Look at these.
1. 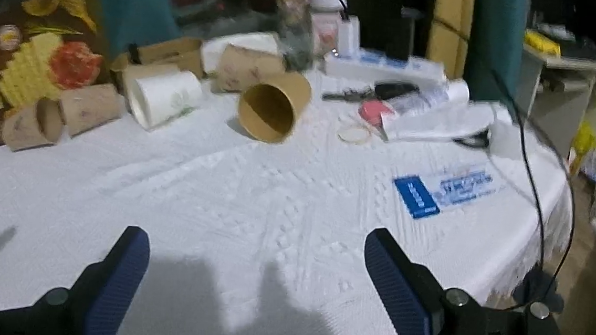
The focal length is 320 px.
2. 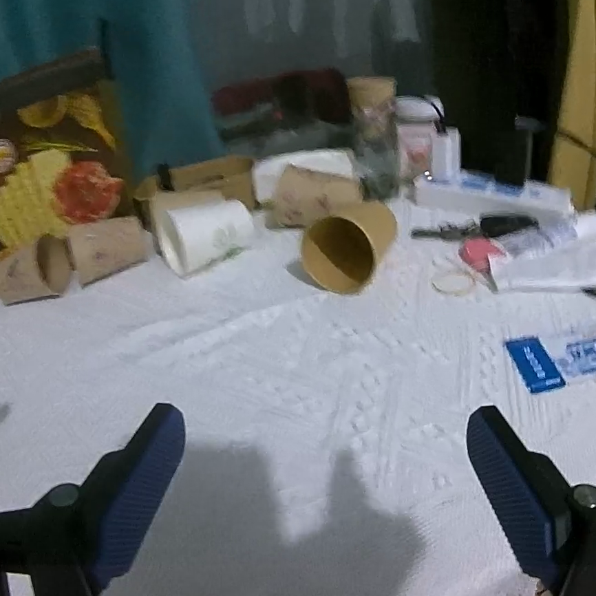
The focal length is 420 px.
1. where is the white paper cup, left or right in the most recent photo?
left
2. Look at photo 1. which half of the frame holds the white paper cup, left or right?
left
